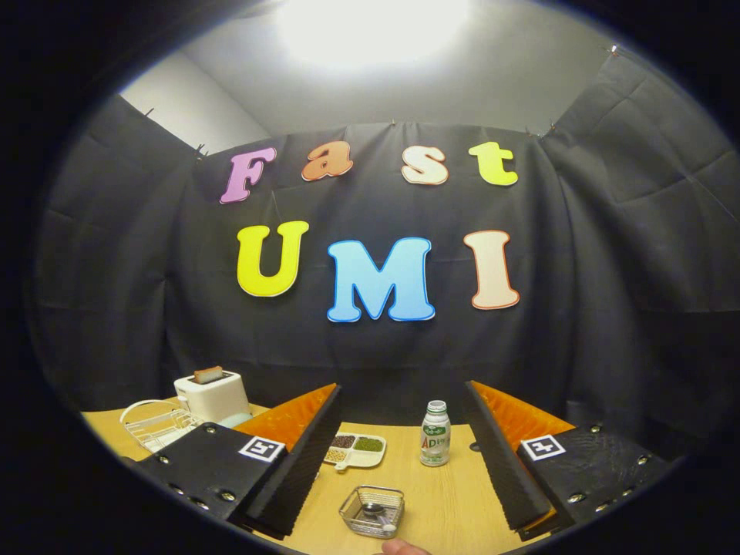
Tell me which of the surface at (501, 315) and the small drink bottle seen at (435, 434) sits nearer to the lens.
The small drink bottle seen at (435, 434)
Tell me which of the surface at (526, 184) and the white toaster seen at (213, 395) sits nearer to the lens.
The white toaster seen at (213, 395)
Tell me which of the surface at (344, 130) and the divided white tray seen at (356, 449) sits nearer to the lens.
The divided white tray seen at (356, 449)
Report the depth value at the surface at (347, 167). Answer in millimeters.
Roughly 885 mm
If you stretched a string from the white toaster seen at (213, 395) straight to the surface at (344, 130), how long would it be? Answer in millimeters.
Roughly 1199 mm
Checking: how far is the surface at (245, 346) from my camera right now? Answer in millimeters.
Roughly 804 mm
